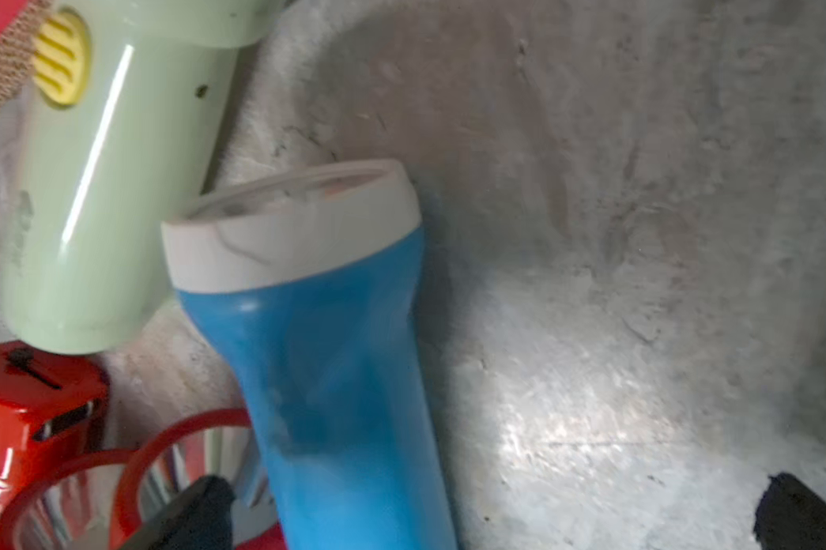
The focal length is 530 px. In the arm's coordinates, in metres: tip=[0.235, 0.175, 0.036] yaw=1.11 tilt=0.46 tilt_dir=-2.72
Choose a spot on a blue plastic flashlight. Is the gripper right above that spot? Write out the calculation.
Blue plastic flashlight: pixel (342, 390)
Spot straight below the gripper: (535, 408)
Gap right in the picture ≈ -0.025 m
Gap up in the picture ≈ 0.019 m
Picture right, in the arm's axes = (cos(yaw), sin(yaw)) = (cos(1.11), sin(1.11)) = (0.445, 0.896)
Picture up, in the arm's axes = (-sin(yaw), cos(yaw)) = (-0.896, 0.445)
Move = gap right · picture right + gap up · picture up = -0.025 · (0.445, 0.896) + 0.019 · (-0.896, 0.445) = (-0.028, -0.014) m
New position = tip + move = (0.235, 0.175) + (-0.028, -0.014) = (0.207, 0.161) m
Length of the move = √((-0.028)² + (-0.014)²) = 0.031 m
Lined up (within 0.02 m)? 0.031 ≥ 0.02, so no
